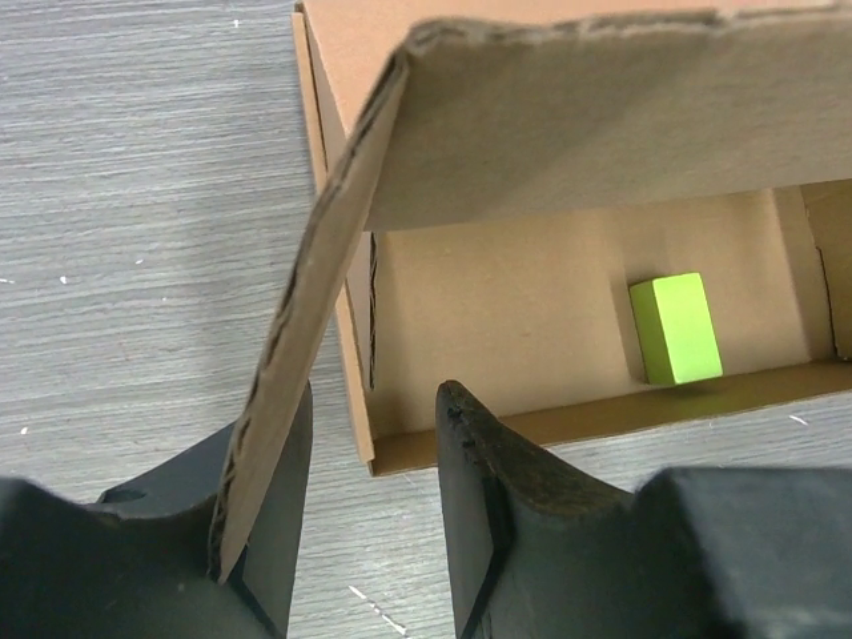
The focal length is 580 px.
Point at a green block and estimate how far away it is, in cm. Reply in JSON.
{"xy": [668, 298], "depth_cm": 26.7}
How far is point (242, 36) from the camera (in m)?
0.29
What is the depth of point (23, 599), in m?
0.04
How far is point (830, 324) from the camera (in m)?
0.30
